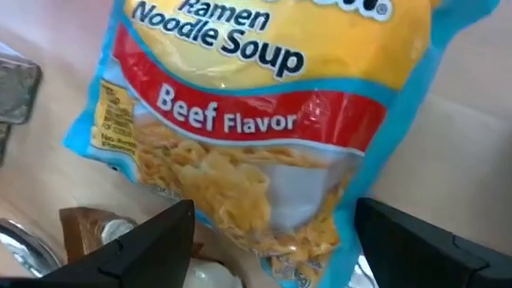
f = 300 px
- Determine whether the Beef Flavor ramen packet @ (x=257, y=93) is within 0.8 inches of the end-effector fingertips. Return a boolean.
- False
